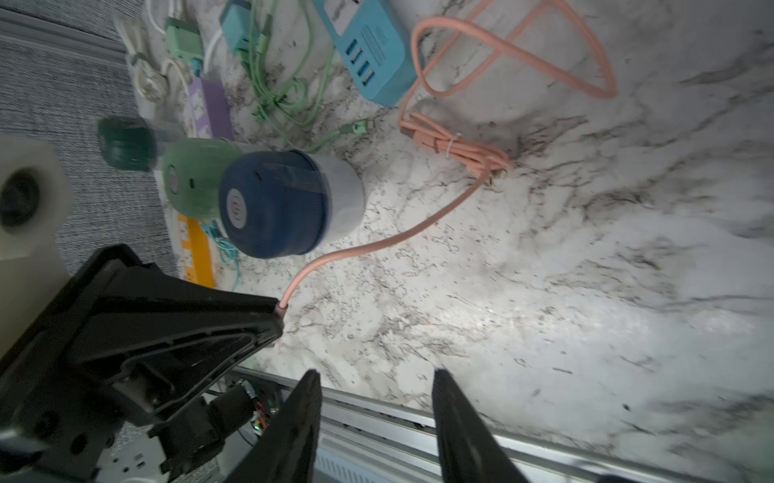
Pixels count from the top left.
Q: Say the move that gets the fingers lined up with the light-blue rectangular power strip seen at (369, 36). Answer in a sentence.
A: Before approaching the light-blue rectangular power strip seen at (369, 36), the arm must first move 0.008 metres left and 0.124 metres up.
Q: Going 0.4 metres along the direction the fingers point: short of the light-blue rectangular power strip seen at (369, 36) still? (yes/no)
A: No.
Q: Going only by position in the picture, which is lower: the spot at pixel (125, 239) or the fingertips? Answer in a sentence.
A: In the picture, the fingertips appear lower than the spot at pixel (125, 239).
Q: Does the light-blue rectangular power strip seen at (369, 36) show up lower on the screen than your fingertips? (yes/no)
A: No.
